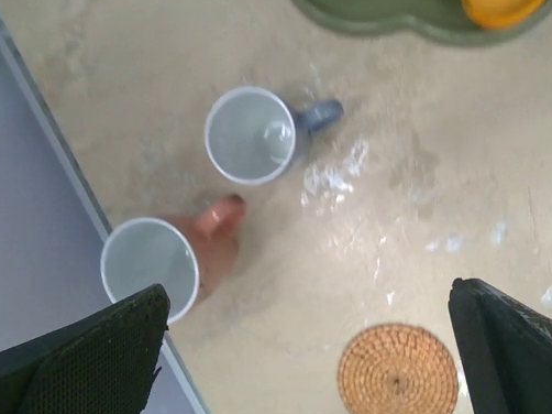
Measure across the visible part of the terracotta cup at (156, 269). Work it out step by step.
Real size ≈ 10.9 cm
Endpoints: (102, 282), (237, 250)
Size in pixels = sqrt((237 - 102)^2 + (282 - 250)^2) = 139 px
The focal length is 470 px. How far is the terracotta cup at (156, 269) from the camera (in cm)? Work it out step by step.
Distance from the camera = focal length * real size / size in pixels = 470 * 10.9 / 139 = 36.9 cm
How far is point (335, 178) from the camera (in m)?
0.419
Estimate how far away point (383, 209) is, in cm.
41.3
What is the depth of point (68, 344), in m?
0.092
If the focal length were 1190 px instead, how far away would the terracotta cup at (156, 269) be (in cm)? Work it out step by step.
Distance from the camera = focal length * real size / size in pixels = 1190 * 10.9 / 139 = 93.3 cm
